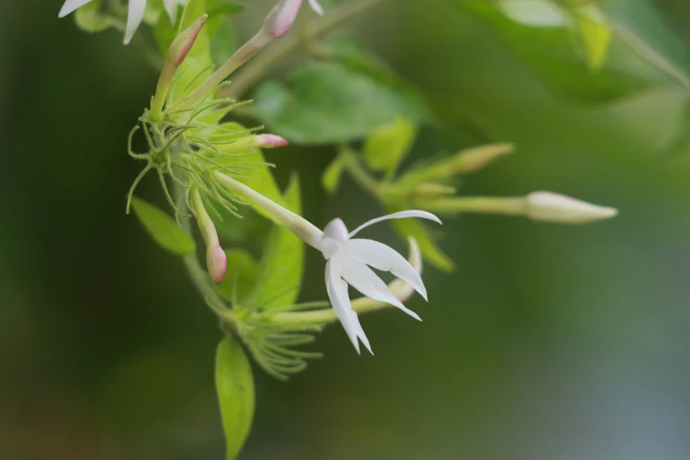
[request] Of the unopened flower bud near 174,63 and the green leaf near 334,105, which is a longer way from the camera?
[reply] the green leaf
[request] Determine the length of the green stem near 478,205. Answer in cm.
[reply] About 2 cm.
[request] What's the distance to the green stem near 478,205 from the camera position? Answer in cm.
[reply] About 17 cm.
